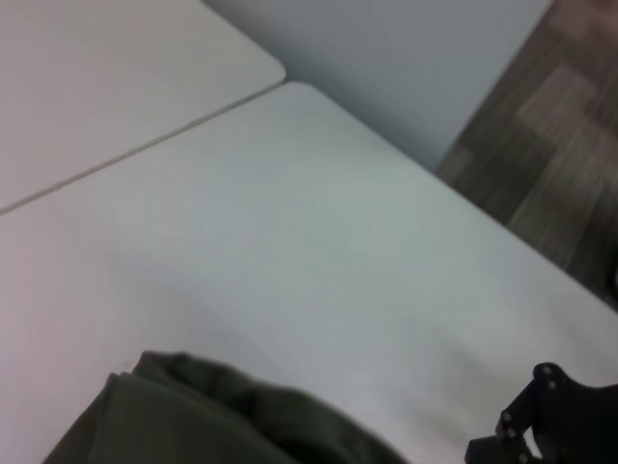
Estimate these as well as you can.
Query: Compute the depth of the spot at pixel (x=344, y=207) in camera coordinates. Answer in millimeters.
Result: 550
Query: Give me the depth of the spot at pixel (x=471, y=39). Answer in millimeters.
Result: 577
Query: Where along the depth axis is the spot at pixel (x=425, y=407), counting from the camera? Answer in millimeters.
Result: 432
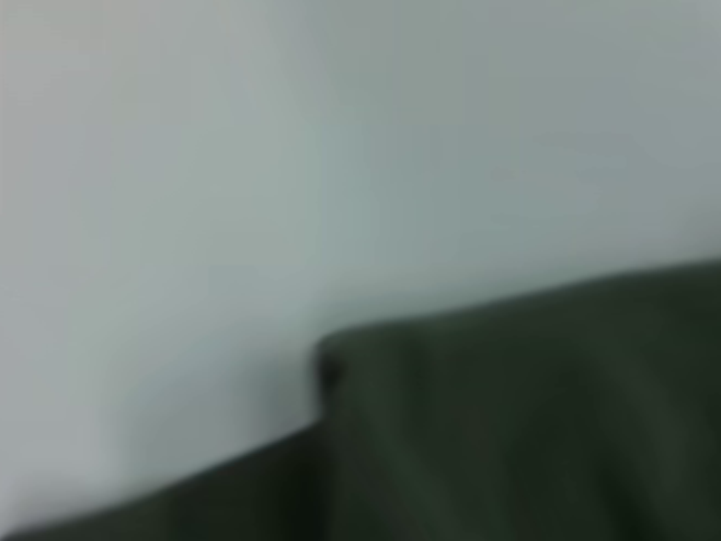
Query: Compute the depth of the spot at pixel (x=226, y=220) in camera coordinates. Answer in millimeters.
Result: 280
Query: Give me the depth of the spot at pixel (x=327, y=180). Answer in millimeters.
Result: 290
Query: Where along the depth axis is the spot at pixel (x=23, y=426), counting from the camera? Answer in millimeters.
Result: 251
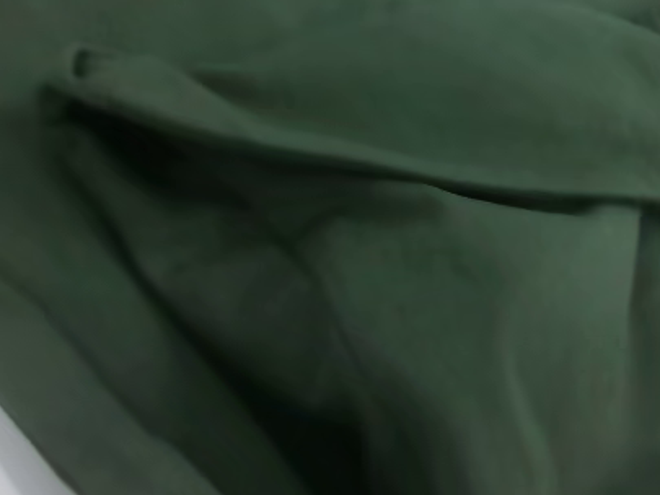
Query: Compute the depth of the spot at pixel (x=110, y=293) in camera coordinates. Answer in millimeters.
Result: 219
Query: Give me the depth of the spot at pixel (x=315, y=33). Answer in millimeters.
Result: 275
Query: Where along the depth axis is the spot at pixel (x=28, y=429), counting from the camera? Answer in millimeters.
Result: 201
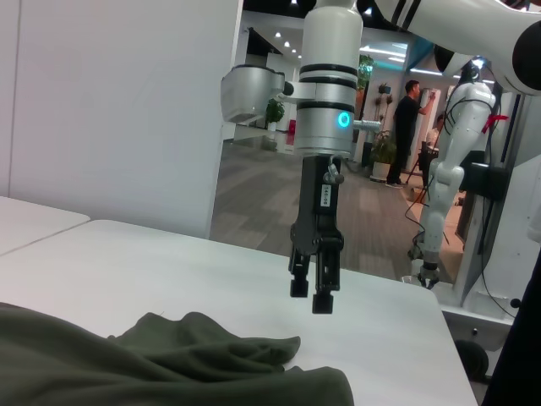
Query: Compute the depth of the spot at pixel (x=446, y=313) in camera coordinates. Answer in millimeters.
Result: 1979
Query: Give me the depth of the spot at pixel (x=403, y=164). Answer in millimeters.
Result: 5314
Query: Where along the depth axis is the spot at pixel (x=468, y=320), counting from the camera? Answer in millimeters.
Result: 1967
